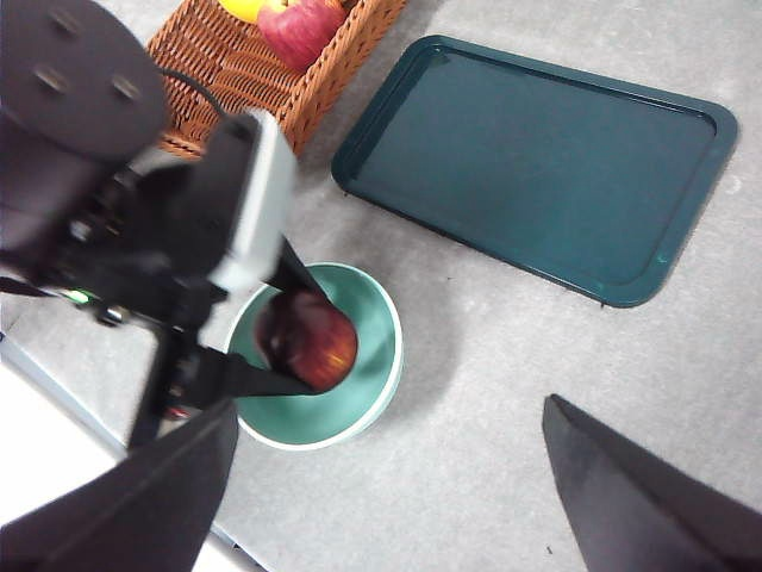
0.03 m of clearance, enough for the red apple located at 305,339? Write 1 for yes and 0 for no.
0

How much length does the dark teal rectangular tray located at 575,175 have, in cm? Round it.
27

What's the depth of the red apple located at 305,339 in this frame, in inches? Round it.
11

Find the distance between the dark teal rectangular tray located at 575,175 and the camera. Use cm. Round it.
39

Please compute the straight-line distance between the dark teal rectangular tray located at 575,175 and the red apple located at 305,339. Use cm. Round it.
23

